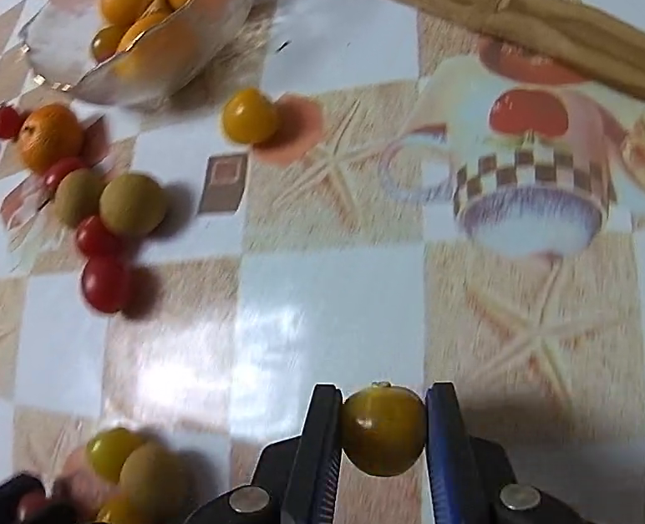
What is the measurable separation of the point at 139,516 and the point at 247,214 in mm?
116

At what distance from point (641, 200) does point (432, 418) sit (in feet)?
0.321

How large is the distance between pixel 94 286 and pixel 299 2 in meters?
0.150

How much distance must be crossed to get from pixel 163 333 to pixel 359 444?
0.109 m

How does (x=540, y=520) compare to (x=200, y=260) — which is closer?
(x=540, y=520)

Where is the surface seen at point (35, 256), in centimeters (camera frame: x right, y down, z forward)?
(-14.9, -0.3, 23.6)

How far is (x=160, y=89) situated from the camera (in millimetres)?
203

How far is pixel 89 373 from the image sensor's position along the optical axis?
0.656ft

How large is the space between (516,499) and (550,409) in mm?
71

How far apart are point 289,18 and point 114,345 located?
159 mm

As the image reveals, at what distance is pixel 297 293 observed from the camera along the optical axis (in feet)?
0.564

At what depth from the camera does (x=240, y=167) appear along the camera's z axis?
197 millimetres

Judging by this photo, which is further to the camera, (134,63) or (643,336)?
(134,63)

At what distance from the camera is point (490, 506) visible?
0.070 meters

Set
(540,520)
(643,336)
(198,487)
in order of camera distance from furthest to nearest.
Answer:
(198,487), (643,336), (540,520)

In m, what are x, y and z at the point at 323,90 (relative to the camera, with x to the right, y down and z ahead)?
(0.000, -0.066, 0.192)

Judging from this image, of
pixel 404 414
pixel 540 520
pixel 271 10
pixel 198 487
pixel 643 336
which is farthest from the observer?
pixel 271 10

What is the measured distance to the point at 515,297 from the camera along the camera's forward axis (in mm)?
144

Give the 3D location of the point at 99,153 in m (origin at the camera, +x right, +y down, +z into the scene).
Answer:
(-0.112, -0.054, 0.236)

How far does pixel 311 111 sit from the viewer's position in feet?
0.628

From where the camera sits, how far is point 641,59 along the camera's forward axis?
13.7 cm

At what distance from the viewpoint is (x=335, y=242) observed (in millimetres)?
172

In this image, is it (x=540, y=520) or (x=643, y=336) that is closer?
(x=540, y=520)
